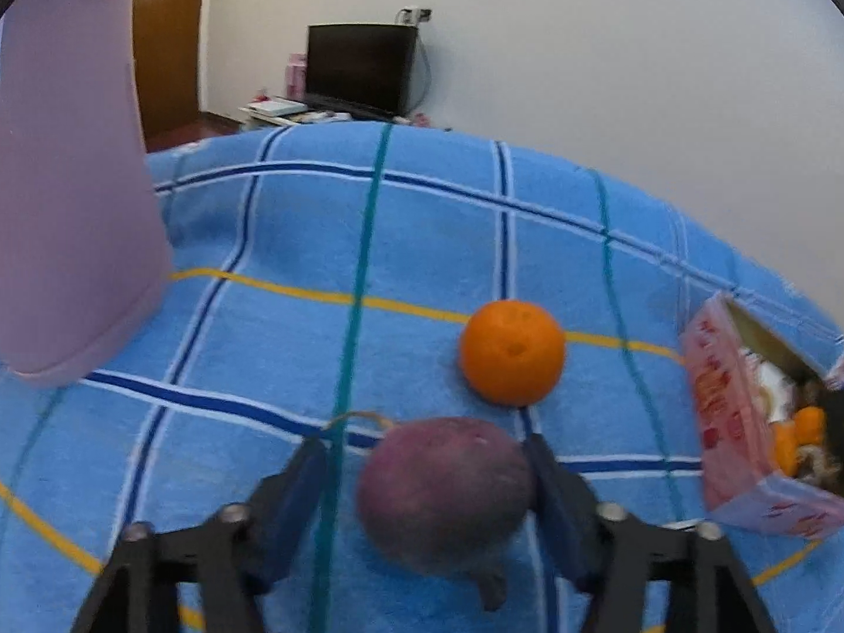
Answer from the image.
Prompt: Which edge of the photo, left or right, is the pink tin at (725, 418) nearer to?
Response: Right

Prompt: If a banner gradually covered the image from the bottom up, which of the dull purple round fruit at (444, 494) or the orange at (511, 351) would be hidden first?
Response: The dull purple round fruit

Prompt: Scanning this image right to left, as in Arabic, would you reach the pink tin at (725, 418) before or after the centre?
Response: Before

